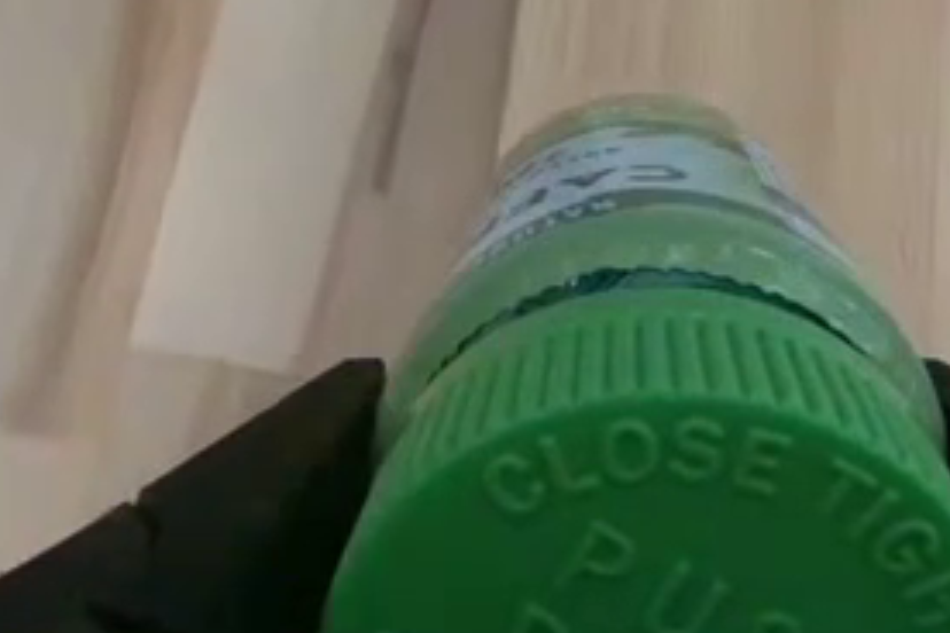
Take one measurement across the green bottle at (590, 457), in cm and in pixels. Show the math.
True size: about 3.5 cm
Opposite edges: (373, 457), (948, 457)
Size in pixels = 948 - 373 = 575 px
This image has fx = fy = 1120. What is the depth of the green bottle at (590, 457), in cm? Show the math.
Depth = focal length * true size / size in pixels = 1120 * 3.5 / 575 = 6.8 cm
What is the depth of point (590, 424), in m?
0.06
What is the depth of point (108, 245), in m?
0.28
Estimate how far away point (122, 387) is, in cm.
27.2
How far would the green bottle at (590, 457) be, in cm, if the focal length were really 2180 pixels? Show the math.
Depth = focal length * true size / size in pixels = 2180 * 3.5 / 575 = 13.3 cm
